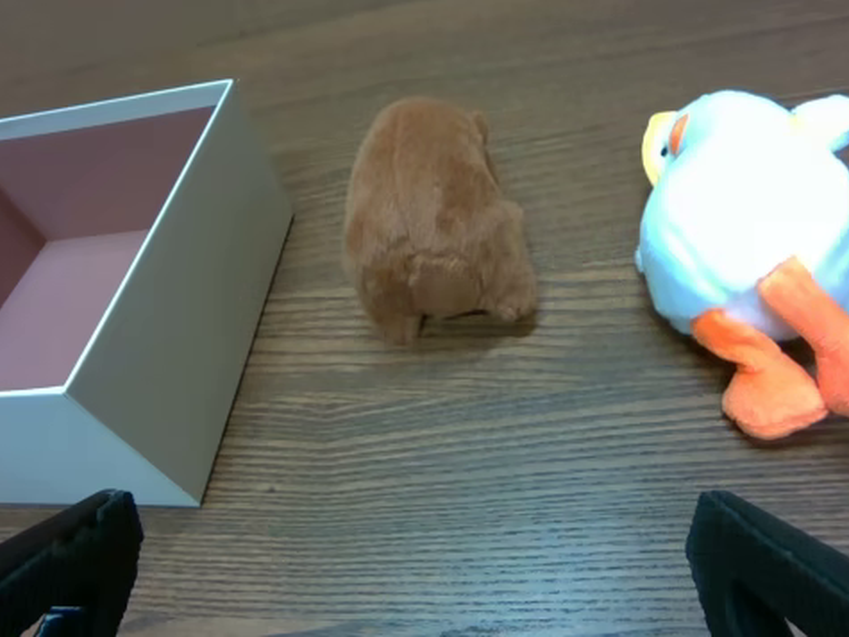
> Going by the photo, to move the brown plush toy @ (437, 258) to where the white duck toy @ (746, 258) is, would you go right or left?
right
> Is the brown plush toy @ (437, 258) narrow enough to fit between the fingers when they open to 3.6 cm?
No.
